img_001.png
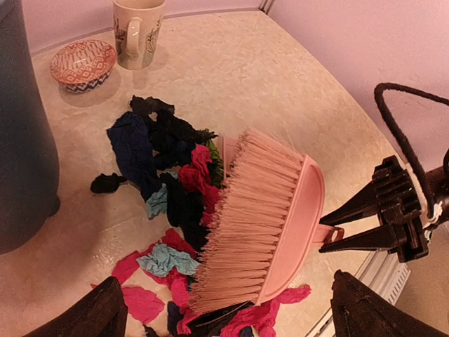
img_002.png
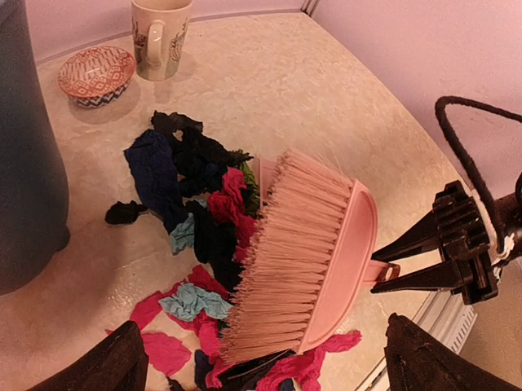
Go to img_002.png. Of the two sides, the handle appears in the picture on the right.
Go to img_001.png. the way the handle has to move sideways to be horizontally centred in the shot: left.
